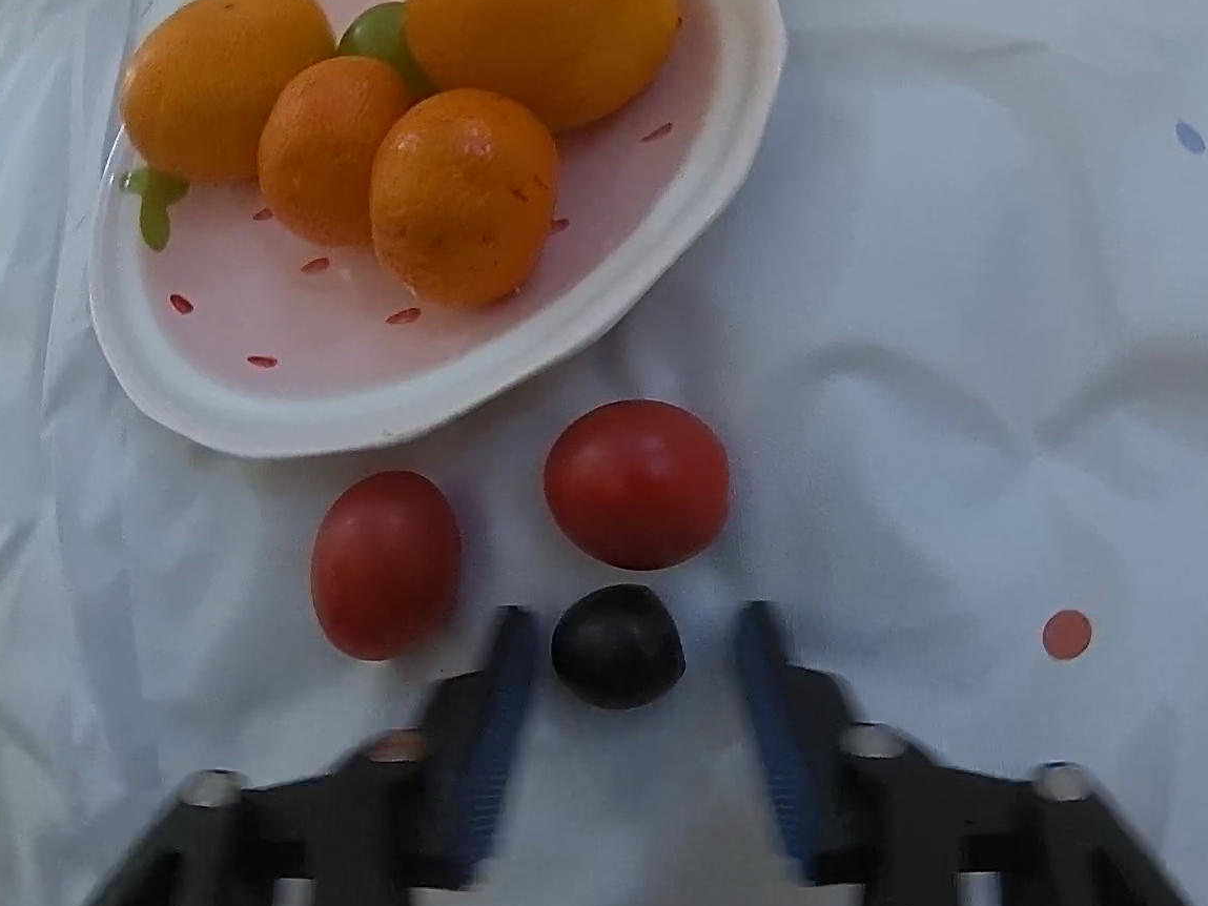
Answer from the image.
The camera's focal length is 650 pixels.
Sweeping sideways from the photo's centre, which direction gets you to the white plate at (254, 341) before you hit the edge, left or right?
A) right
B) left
B
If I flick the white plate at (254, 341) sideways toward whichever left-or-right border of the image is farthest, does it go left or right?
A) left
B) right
B
